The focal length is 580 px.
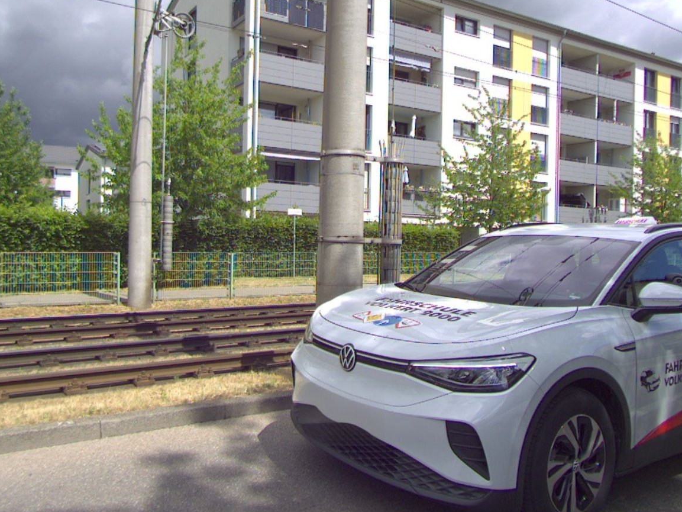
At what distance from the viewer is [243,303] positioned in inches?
490

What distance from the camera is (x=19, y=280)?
44.5 ft

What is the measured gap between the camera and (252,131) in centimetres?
2483

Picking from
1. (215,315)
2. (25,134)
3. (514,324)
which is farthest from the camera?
(25,134)

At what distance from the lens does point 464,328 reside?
120 inches

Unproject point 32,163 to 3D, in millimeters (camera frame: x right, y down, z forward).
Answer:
(-12036, -3463, 21304)

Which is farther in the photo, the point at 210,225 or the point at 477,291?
the point at 210,225

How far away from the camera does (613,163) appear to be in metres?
42.4

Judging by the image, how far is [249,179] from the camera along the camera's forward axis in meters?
17.5

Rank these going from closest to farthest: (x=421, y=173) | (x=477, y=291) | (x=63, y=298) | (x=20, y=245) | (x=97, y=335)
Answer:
(x=477, y=291) → (x=97, y=335) → (x=63, y=298) → (x=20, y=245) → (x=421, y=173)

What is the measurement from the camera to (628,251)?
3.82m

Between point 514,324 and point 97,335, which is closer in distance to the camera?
point 514,324

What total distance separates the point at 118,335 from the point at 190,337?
1.41 metres

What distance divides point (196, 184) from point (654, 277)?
13286 millimetres

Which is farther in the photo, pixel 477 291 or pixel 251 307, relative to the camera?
pixel 251 307

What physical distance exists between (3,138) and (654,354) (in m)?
24.5

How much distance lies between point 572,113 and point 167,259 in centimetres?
3245

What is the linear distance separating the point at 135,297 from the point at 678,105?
45048mm

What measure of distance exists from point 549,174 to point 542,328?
3602cm

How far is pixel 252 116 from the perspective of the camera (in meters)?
24.9

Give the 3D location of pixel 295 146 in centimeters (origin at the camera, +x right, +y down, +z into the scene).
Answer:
(-215, -482, 2642)

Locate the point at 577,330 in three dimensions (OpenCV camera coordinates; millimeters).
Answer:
(1199, 366, 3204)

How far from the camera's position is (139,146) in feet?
39.4
